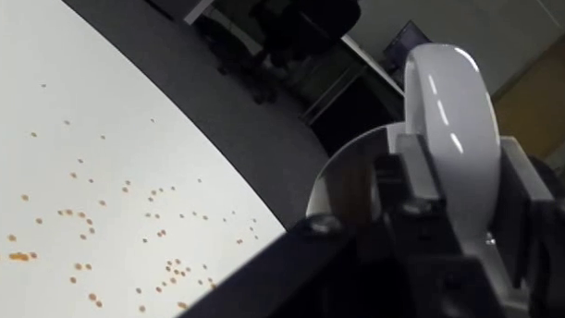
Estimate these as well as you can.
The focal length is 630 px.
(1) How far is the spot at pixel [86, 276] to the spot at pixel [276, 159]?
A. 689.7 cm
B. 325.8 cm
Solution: B.
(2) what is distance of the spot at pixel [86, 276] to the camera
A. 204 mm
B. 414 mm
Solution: B.
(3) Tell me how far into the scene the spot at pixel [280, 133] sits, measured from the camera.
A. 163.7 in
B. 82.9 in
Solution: A.
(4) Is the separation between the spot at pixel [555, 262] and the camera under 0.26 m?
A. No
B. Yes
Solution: B.
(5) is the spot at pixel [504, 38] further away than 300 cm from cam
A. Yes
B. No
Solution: A.
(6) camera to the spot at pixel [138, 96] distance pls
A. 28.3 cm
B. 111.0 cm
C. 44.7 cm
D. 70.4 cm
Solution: D.
